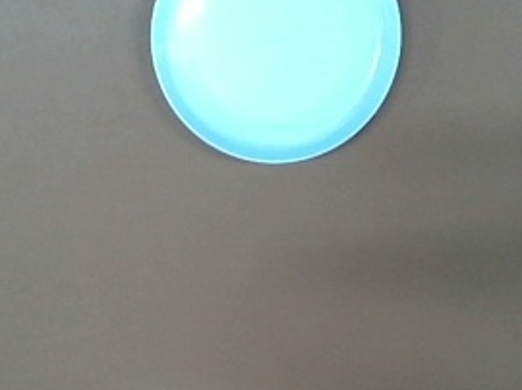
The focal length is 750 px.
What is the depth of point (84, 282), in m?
0.61
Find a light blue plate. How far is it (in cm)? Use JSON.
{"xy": [277, 14], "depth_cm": 56.4}
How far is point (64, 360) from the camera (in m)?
0.63
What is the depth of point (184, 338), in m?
0.62
